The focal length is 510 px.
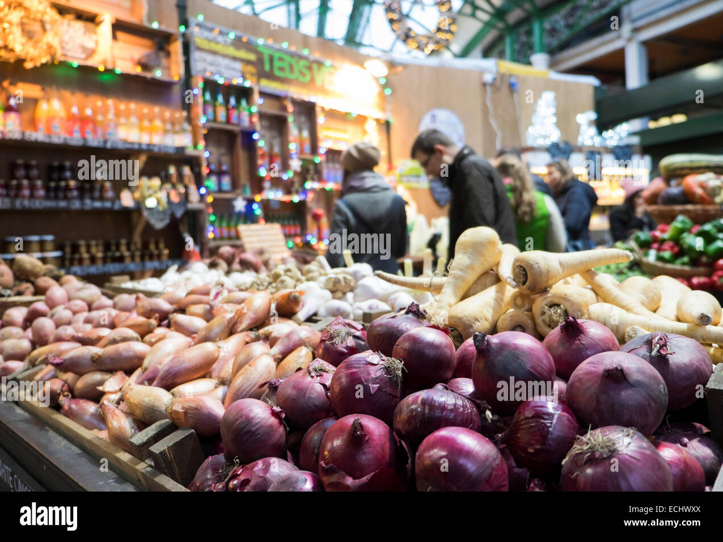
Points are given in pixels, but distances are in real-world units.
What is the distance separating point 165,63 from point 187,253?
1.83 m

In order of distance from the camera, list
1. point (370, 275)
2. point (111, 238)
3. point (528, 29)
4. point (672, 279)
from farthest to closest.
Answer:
point (528, 29)
point (111, 238)
point (370, 275)
point (672, 279)

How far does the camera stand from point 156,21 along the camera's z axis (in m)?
4.80

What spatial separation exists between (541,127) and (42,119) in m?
7.49

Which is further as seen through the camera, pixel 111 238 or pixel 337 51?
pixel 337 51

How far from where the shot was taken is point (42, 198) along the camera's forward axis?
3939 mm

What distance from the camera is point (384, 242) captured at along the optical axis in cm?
324

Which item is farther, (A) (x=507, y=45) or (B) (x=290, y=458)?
(A) (x=507, y=45)

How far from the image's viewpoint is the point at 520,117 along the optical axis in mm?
8570

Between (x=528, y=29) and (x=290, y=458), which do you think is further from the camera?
(x=528, y=29)

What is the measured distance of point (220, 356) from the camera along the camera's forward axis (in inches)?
58.5

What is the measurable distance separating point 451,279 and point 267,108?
4905mm

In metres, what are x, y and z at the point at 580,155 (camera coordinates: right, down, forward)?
(4.00, -2.12, 9.34)

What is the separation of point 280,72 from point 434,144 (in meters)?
3.46

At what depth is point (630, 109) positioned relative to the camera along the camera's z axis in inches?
416

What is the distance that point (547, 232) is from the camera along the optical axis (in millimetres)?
3224

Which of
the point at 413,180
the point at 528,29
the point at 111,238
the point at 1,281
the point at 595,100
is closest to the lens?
the point at 1,281

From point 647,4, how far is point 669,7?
0.71m

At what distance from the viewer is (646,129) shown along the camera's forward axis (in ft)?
30.7

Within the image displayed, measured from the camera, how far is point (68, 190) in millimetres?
4056

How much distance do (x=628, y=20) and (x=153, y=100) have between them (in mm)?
11228

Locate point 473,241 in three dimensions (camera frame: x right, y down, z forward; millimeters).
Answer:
(317, -84, 1442)

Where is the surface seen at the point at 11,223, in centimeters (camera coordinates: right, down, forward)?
(-283, -38, 413)
